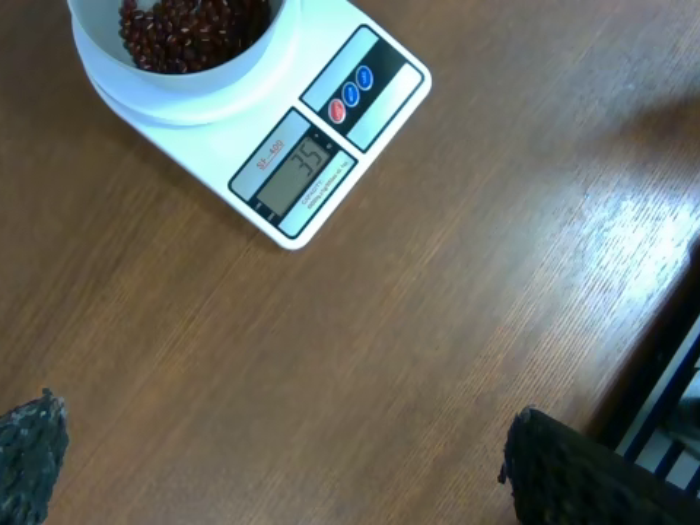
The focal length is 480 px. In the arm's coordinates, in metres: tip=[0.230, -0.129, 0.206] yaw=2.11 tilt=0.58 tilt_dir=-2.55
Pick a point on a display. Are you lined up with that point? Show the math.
Display: at (296, 174)
Where the gripper would land: (303, 354)
Offset right in the picture ≈ -0.005 m
Offset up in the picture ≈ 0.115 m
Picture right, in the arm's axes = (cos(yaw), sin(yaw)) = (cos(2.11), sin(2.11)) = (-0.513, 0.858)
Picture up, in the arm's axes = (-sin(yaw), cos(yaw)) = (-0.858, -0.513)
Move = offset right × picture right + offset up × picture up = -0.005 × (-0.513, 0.858) + 0.115 × (-0.858, -0.513) = (-0.096, -0.063) m
Goal = tip + move = (0.230, -0.129) + (-0.096, -0.063) = (0.134, -0.192) m
Distance to move = √((-0.096)² + (-0.063)²) = 0.115 m
Lined up (within 0.02 m)? 0.115 ≥ 0.02, so no
